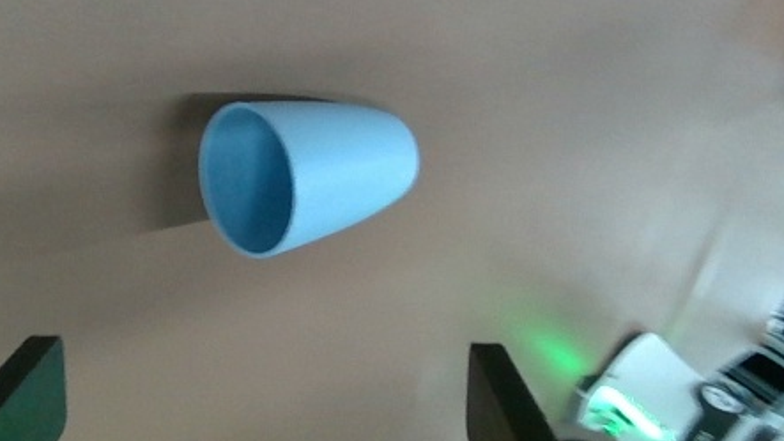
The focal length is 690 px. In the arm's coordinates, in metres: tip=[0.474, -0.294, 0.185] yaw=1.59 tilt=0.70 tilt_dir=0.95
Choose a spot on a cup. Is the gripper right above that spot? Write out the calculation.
Cup: at (353, 165)
Spot straight below the gripper: (46, 103)
Error right in the picture ≈ 0.124 m
Error up in the picture ≈ -0.046 m
Picture right, in the arm's axes = (cos(yaw), sin(yaw)) = (cos(1.59), sin(1.59)) = (-0.019, 1.000)
Picture up, in the arm's axes = (-sin(yaw), cos(yaw)) = (-1.000, -0.019)
Move = error right · picture right + error up · picture up = 0.124 · (-0.019, 1.000) + (-0.046) · (-1.000, -0.019) = (0.044, 0.125) m
New position = tip + move = (0.474, -0.294) + (0.044, 0.125) = (0.518, -0.169) m
Distance to move = √(0.044² + 0.125²) = 0.133 m
Lined up (within 0.02 m)? 0.133 ≥ 0.02, so no
